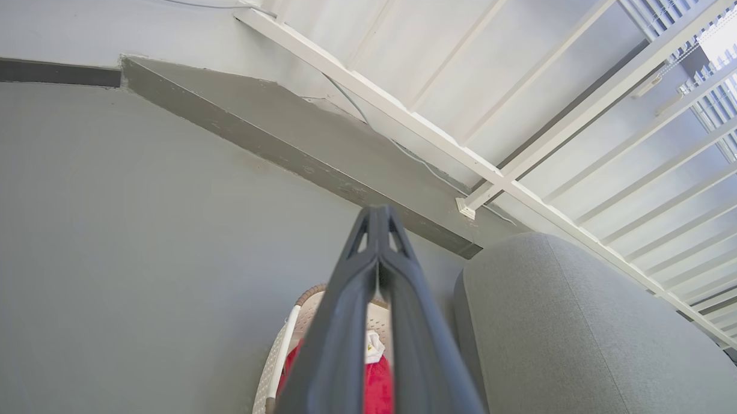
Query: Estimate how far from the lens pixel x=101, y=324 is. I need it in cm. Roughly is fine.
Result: 37 centimeters
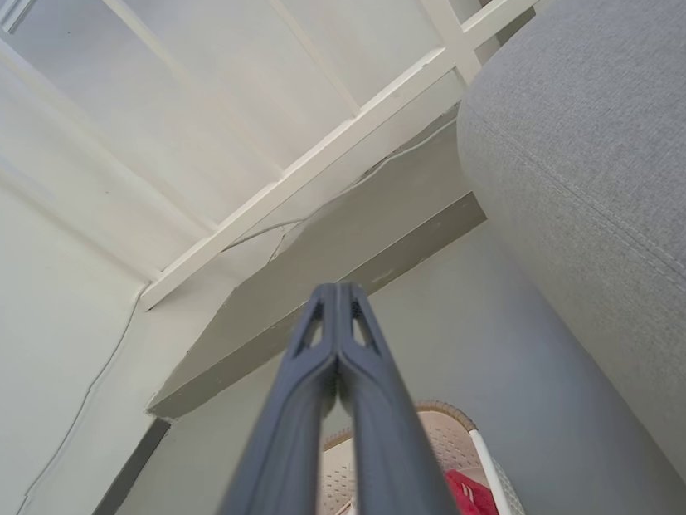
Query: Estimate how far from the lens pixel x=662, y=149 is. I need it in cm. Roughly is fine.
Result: 21 centimeters
